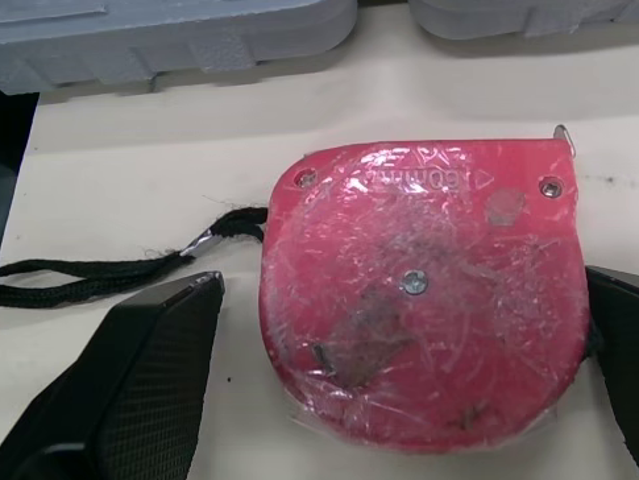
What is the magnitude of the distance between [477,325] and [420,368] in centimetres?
1.1

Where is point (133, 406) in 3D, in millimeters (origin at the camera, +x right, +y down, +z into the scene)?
(-23, 21, 66)

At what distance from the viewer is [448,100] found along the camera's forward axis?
11.9 cm

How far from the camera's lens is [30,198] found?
127 millimetres

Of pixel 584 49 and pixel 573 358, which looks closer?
pixel 573 358

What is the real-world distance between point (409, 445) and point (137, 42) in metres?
0.10

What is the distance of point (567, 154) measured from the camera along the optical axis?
0.286ft

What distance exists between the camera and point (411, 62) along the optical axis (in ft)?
0.41

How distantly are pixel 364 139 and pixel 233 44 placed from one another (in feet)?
0.12

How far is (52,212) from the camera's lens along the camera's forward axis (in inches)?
4.90

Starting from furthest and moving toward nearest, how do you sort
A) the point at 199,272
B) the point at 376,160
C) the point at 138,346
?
the point at 199,272 → the point at 376,160 → the point at 138,346

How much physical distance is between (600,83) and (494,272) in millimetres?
65

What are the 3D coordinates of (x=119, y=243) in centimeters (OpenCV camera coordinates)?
(-4.4, 0.1, 11.8)

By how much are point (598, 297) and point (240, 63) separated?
0.305 ft

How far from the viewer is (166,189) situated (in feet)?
0.40

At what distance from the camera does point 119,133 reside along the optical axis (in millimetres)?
131

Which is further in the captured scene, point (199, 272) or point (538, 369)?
point (199, 272)

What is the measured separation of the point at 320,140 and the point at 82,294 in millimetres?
62

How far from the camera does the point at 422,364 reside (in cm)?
7.9

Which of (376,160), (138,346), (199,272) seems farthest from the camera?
(199,272)

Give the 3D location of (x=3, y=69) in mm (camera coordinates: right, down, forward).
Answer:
(-74, -40, 126)

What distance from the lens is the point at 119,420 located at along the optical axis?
63 millimetres

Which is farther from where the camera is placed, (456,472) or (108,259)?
(108,259)
